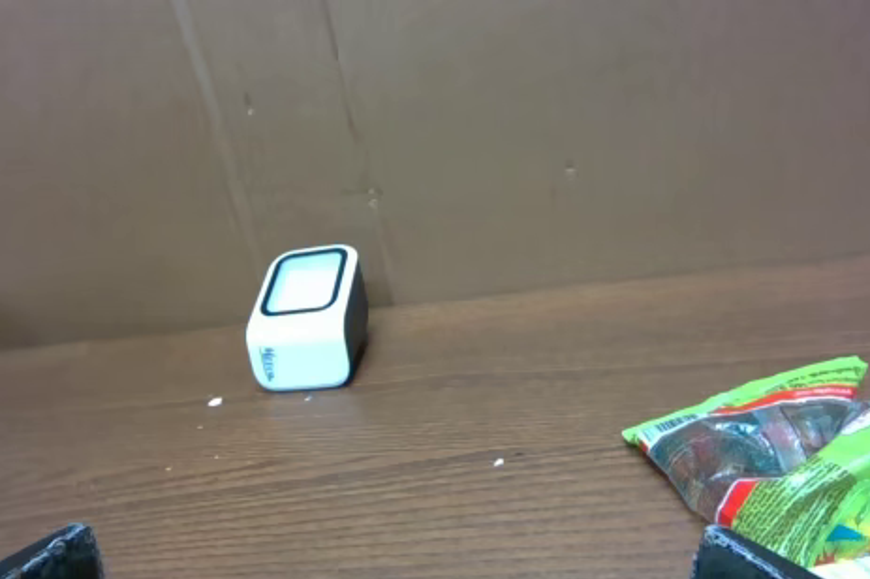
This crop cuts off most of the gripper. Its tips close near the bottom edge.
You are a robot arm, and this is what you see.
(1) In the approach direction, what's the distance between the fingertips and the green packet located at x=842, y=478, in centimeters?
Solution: Approximately 14.4 cm.
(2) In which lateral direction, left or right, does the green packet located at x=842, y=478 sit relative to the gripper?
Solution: Confirmed: right.
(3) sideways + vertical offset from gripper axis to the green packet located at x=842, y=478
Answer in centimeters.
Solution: Go 19.6 cm right and 9.5 cm down.
